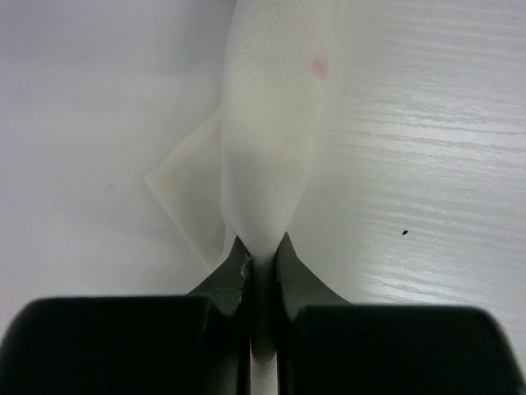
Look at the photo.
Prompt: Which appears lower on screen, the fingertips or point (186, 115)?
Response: The fingertips.

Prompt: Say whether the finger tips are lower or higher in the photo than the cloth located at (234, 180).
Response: Lower.

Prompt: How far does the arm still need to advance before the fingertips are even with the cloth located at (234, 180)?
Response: Approx. 0.8 centimeters.

